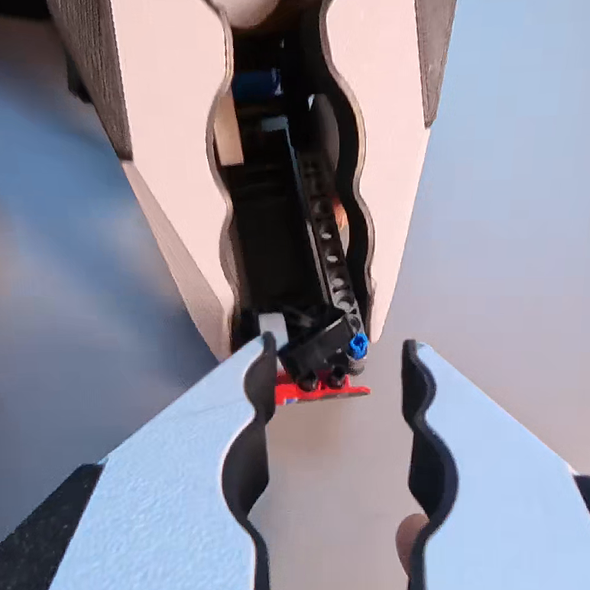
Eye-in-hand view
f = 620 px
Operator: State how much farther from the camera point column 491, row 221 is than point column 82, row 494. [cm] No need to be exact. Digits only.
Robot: 14
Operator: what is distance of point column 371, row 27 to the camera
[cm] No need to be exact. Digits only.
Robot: 17
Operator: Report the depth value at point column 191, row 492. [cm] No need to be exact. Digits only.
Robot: 9
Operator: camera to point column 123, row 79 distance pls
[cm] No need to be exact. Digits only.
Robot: 16
